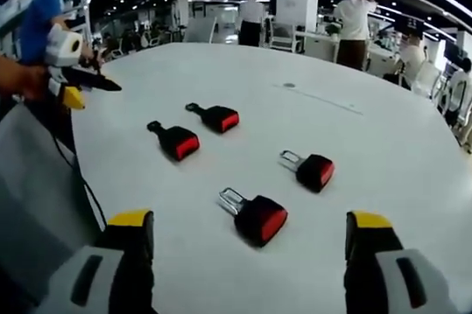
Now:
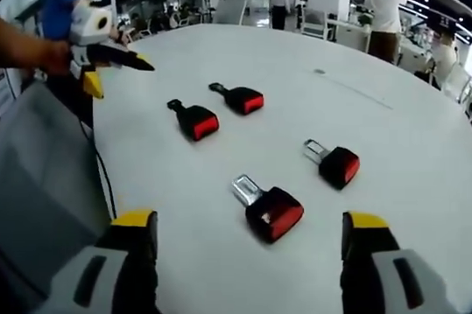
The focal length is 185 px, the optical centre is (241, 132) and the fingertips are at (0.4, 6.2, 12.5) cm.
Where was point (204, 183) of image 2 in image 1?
[191, 198]
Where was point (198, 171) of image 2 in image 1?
[184, 189]
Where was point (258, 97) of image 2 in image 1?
[234, 115]
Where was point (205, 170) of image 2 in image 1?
[190, 187]
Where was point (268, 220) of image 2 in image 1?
[257, 225]
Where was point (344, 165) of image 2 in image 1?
[319, 170]
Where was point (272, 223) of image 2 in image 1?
[261, 228]
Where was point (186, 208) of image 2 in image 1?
[176, 222]
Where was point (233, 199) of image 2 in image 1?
[220, 210]
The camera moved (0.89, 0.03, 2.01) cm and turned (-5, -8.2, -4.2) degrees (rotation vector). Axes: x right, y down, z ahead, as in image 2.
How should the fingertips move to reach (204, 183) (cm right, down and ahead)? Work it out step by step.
Same point in image 1: (191, 198)
Lens distortion: too large to triangulate
Depth ≈ 23.3 cm
Right of the camera ≈ -4.8 cm
Down from the camera ≈ 6.7 cm
From the fingertips = (right, down, depth) - fingertips = (-4.8, 6.7, 23.3) - (0.4, 6.2, 12.5) = (-5.2, 0.5, 10.8) cm
Would the fingertips close on that exact spot? no
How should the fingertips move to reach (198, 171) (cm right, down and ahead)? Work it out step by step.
Same point in image 1: (184, 189)
Lens distortion: too large to triangulate
Depth ≈ 24.9 cm
Right of the camera ≈ -6.0 cm
Down from the camera ≈ 5.5 cm
From the fingertips = (right, down, depth) - fingertips = (-6.0, 5.5, 24.9) - (0.4, 6.2, 12.5) = (-6.4, -0.7, 12.4) cm
Would the fingertips close on that exact spot? no
